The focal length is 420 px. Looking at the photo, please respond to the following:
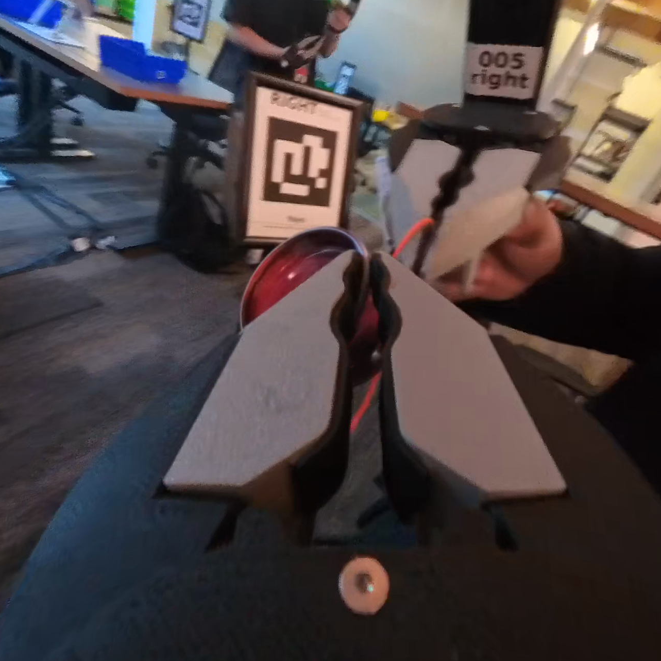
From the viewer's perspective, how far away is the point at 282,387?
0.08m

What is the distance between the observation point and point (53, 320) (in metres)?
1.63

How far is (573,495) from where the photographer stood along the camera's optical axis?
0.06 metres

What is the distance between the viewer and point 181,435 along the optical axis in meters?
0.08

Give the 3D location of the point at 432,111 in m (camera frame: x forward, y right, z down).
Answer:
(0.219, 0.059, -0.126)

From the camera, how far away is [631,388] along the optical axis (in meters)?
0.27

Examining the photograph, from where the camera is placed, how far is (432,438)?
7.3 centimetres

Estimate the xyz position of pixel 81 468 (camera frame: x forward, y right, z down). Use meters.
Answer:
(1.260, -0.676, 0.366)

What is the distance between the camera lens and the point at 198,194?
2129 millimetres

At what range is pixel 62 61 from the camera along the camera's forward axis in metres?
1.76

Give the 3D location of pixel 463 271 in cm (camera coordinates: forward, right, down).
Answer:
(18.5, 6.2, -2.9)

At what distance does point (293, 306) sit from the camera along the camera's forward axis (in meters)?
0.11
